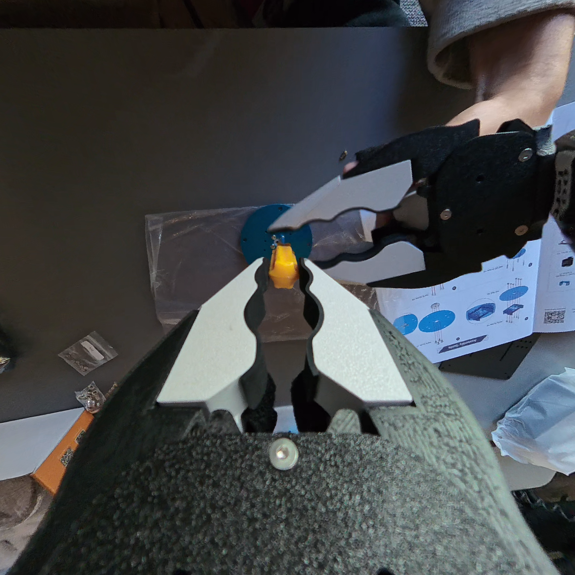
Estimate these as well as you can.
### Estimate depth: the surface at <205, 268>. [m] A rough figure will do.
I'd say 0.28 meters.

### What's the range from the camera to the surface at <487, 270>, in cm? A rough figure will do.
About 31 centimeters from the camera.

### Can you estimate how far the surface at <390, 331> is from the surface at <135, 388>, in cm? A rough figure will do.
approx 8 centimeters

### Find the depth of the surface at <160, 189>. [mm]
Roughly 244 millimeters from the viewpoint.

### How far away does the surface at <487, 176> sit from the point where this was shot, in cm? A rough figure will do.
About 13 centimeters.

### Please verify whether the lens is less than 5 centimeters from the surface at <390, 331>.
nope

